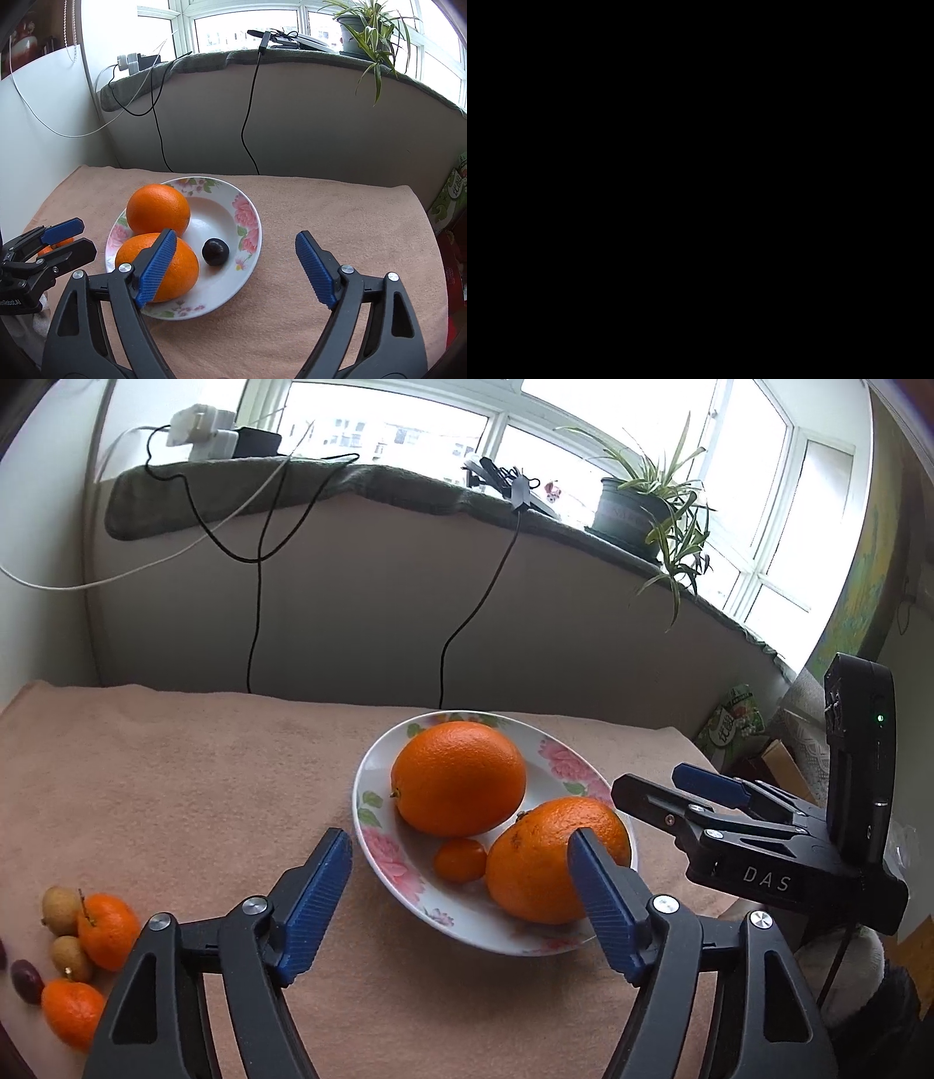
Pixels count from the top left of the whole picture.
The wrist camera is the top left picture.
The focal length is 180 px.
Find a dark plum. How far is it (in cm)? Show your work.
Pixel: (216, 252)
Edge pixels: (204, 242), (226, 262)
Span in the image = sqrt((226 - 204)^2 + (262 - 242)^2) = 30 px
Real span: about 2.8 cm
Distance = focal length * real span / span in the image = 180 * 2.8 / 30 = 16.8 cm
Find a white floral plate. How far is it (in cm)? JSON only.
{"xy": [247, 210], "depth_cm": 18.9}
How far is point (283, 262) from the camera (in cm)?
16.8
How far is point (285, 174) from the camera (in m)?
0.418
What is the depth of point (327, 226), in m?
0.192
